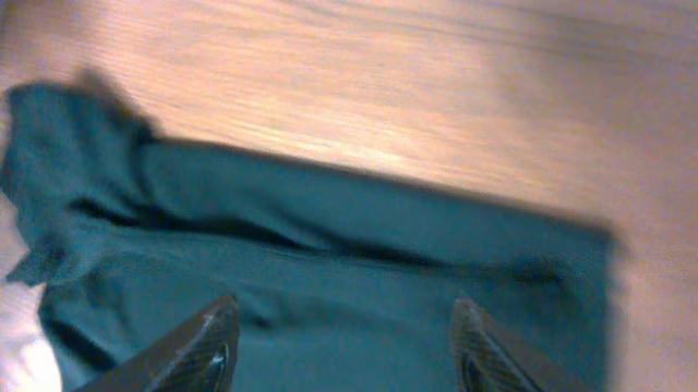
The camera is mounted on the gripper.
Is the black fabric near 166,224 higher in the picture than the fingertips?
yes
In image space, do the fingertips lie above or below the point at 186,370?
above
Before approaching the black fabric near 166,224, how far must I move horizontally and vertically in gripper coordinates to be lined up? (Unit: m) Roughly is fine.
left by 0.17 m, then down by 0.09 m
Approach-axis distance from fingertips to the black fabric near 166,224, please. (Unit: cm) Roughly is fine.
22 cm
